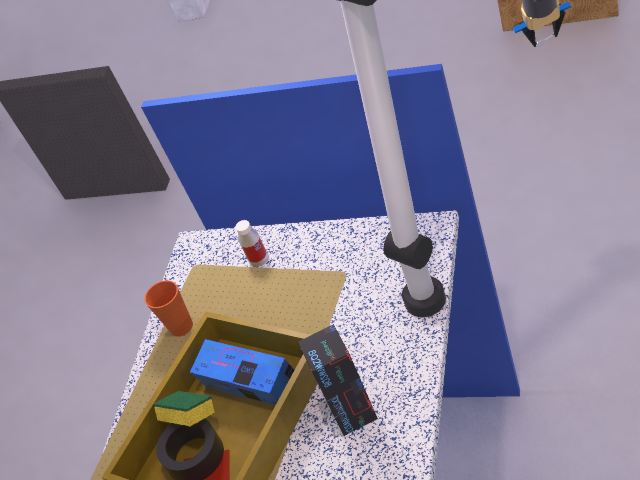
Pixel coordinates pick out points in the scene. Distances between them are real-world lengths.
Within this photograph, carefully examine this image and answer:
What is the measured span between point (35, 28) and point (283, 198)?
3.190 m

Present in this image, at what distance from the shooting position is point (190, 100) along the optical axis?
2.073 metres

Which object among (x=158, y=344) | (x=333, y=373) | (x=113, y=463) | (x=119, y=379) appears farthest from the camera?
(x=119, y=379)

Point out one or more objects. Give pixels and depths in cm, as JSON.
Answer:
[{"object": "sponge", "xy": [184, 408], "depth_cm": 171.9}]

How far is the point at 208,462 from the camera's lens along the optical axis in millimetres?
1717

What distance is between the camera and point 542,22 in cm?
181.7

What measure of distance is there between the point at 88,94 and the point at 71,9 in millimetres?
1746

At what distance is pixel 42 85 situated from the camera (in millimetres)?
3448

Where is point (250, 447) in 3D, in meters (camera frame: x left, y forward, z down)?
(0.126, 1.756, 0.375)

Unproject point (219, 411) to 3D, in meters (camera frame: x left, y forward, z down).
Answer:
(0.190, 1.831, 0.323)

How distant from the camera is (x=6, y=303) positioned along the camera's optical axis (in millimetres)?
3577

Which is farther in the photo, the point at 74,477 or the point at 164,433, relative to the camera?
the point at 74,477

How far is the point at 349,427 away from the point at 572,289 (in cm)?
139.1

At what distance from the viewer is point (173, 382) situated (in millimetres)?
1839

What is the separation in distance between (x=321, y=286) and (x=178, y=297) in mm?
289

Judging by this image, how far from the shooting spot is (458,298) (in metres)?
2.422

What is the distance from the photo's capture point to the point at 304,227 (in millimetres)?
2112

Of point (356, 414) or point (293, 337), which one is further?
point (293, 337)
